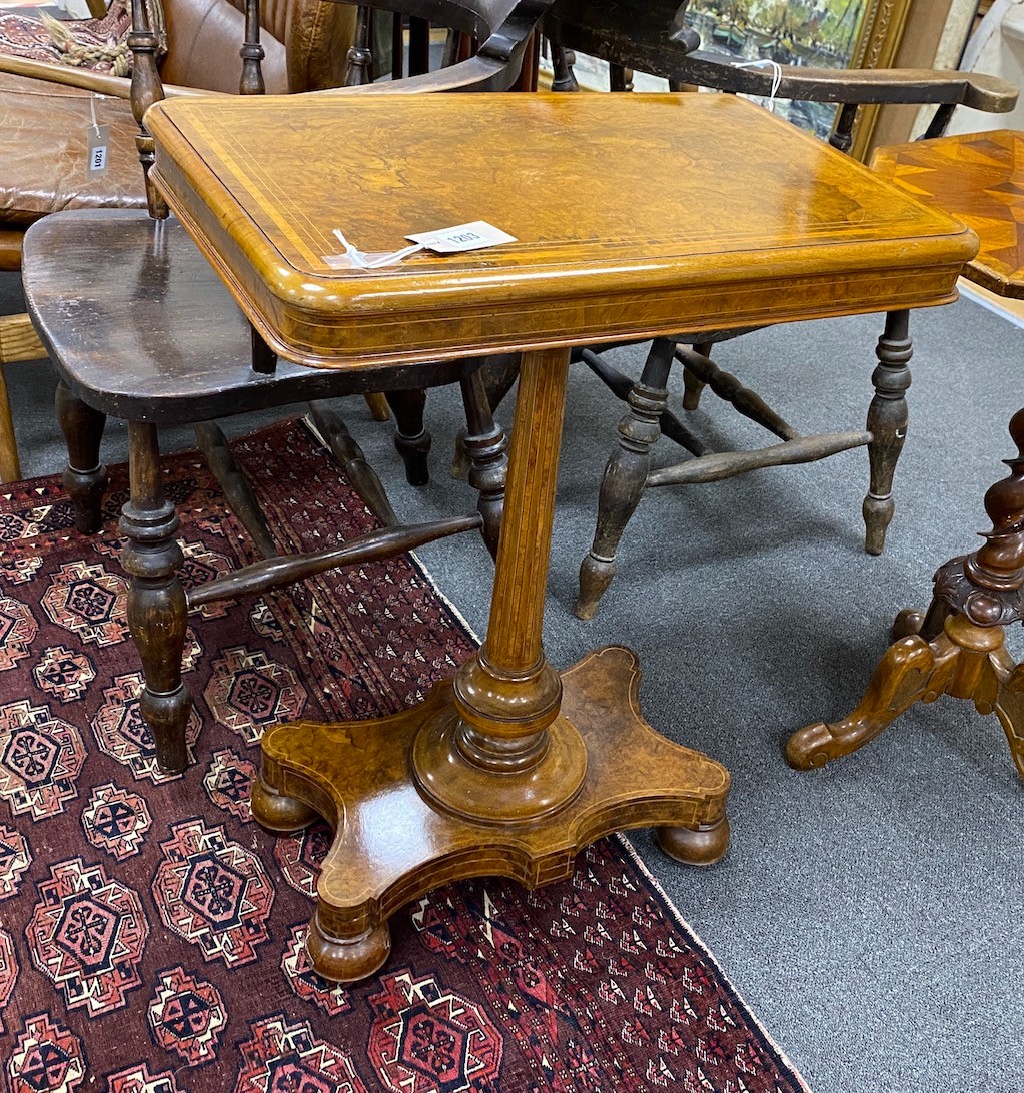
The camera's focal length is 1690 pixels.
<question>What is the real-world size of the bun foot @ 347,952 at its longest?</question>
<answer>Roughly 0.07 metres.</answer>
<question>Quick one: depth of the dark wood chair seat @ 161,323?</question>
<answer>Somewhere near 1.53 metres.</answer>
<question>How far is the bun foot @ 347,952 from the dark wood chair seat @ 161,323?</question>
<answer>0.58 metres or so.</answer>
